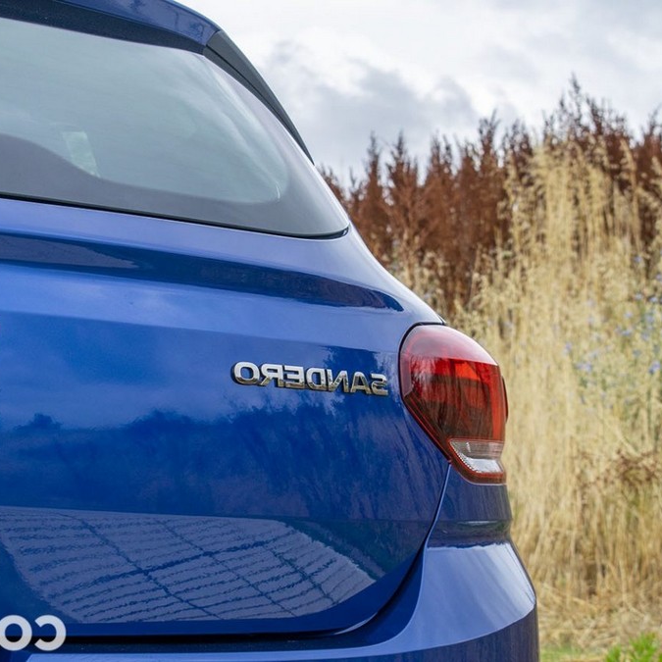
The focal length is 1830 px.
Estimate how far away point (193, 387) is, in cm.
358.9
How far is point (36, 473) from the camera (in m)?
3.408
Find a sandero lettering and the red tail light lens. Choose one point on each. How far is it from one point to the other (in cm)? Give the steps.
Sandero lettering: at (310, 379), depth ~ 372.8 cm
Red tail light lens: at (456, 398), depth ~ 398.6 cm
Gap across the image ~ 32.7 cm
Depth gap = 398.6 - 372.8 = 25.8 cm
Total distance = sqrt(gap across the image**2 + depth gap**2) = sqrt(32.7**2 + 25.8**2) = 41.7 cm
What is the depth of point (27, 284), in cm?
351.1
